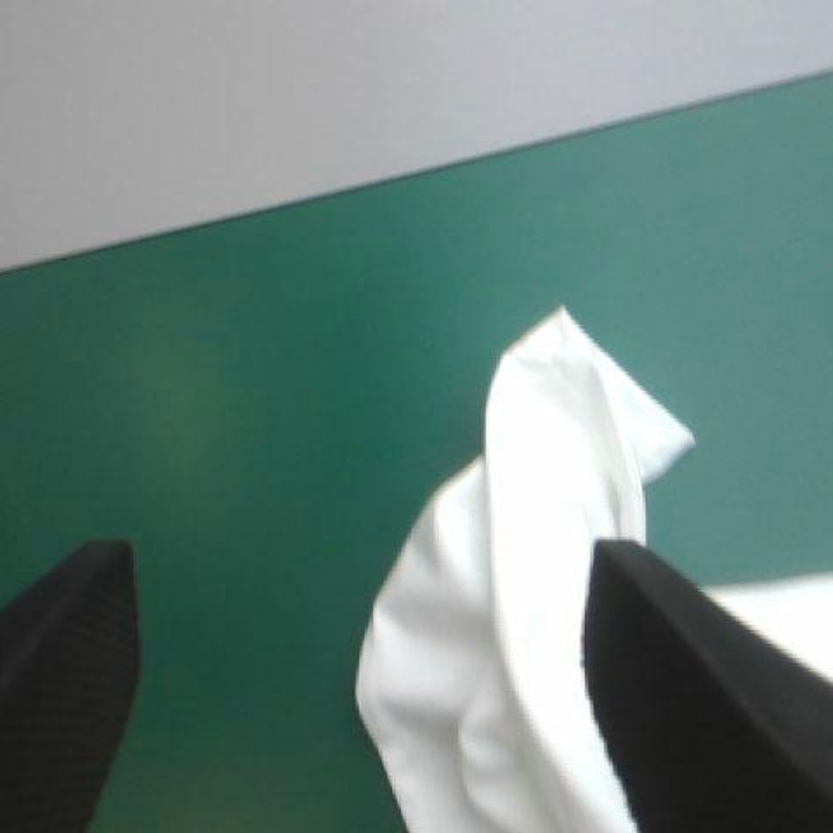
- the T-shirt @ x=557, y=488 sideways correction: Right by 3 inches.
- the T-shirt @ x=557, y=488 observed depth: 13 inches.
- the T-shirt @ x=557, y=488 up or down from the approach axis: Down.
